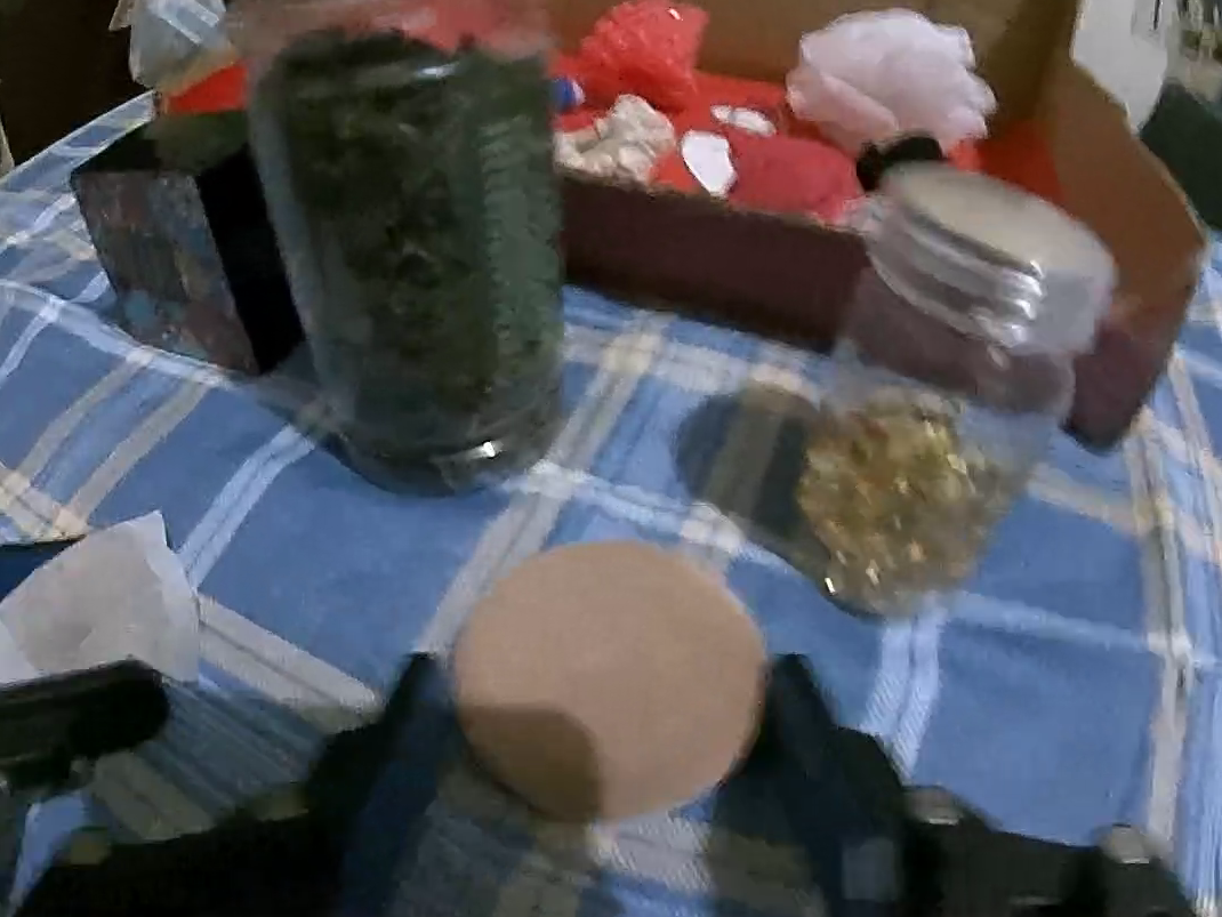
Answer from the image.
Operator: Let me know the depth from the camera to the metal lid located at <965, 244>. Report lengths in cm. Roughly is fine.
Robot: 8 cm
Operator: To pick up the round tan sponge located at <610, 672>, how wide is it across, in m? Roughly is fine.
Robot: 0.05 m
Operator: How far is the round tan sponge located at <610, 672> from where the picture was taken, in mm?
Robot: 115 mm
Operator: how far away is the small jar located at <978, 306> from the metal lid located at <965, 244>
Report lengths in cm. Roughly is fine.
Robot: 1 cm
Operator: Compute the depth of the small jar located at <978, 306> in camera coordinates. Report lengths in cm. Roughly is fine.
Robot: 9 cm
